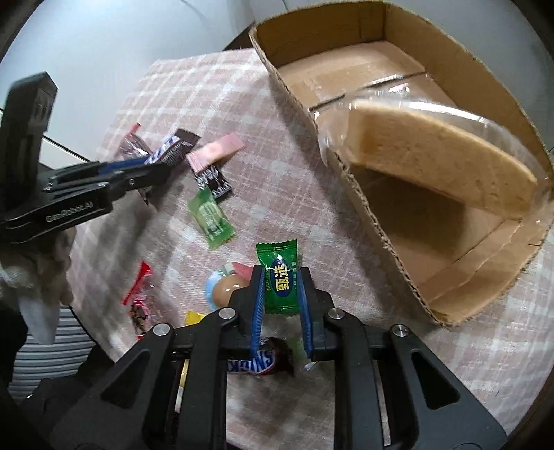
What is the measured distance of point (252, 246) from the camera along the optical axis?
153mm

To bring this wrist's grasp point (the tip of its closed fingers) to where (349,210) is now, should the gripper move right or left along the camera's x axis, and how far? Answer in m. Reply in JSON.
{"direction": "right", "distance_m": 0.048}

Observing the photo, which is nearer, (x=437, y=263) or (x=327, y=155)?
(x=327, y=155)

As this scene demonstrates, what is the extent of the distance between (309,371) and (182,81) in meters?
0.354

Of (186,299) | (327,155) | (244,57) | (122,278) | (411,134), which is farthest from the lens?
(244,57)

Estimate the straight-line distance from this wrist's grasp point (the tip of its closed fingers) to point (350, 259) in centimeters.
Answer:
4.9

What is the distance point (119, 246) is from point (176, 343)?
187mm

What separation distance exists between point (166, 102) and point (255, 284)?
266 mm

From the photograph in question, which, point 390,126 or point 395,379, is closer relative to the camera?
point 395,379

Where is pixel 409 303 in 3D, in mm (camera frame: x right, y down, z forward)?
(89, 57, 117)

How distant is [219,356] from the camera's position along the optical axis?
5.7 cm

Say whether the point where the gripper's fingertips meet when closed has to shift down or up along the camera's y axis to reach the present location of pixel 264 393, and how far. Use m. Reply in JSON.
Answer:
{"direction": "down", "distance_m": 0.095}

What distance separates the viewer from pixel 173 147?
168 millimetres

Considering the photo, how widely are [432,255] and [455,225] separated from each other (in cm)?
3.0

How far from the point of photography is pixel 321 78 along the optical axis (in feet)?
0.547

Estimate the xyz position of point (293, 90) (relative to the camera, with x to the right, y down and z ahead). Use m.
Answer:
(0.014, -0.118, 0.171)

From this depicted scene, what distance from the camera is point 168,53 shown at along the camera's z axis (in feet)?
1.035

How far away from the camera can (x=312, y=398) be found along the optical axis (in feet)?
0.371

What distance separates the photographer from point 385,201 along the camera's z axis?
0.436 feet

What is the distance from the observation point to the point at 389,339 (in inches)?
2.46

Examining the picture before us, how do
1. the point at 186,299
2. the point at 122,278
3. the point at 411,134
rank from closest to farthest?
the point at 411,134
the point at 186,299
the point at 122,278

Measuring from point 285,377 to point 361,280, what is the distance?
0.088 meters

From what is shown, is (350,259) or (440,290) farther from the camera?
(350,259)

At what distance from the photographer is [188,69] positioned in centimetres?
23.8

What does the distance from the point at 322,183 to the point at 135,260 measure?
0.619 ft

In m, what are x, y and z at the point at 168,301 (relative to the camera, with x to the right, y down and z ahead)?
(-0.095, 0.071, 0.157)

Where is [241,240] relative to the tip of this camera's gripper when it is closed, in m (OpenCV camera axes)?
(-0.028, -0.021, 0.027)
